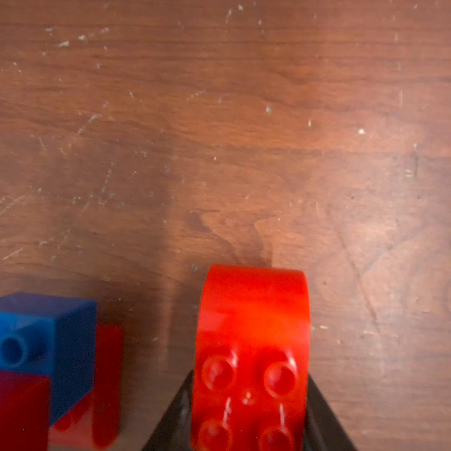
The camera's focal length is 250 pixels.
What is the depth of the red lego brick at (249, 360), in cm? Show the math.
True size ≈ 3.2 cm
Edges: (195, 357), (307, 364)
Size in the image = √((307 - 195)² + (364 - 357)²) = 112 px
Distance from the camera = focal length · true size / size in the image = 250 · 3.2 / 112 = 7.1 cm
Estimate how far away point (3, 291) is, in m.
0.12
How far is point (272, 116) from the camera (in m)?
0.11
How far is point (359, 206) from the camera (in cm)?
10.6
